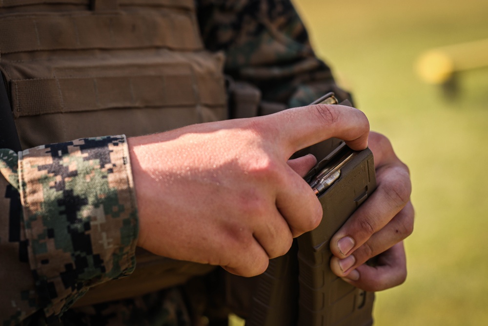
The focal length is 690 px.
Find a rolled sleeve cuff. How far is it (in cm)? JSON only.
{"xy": [78, 216], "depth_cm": 46.4}
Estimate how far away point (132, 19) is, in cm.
66.9
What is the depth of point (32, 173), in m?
0.465
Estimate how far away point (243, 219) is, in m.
0.468
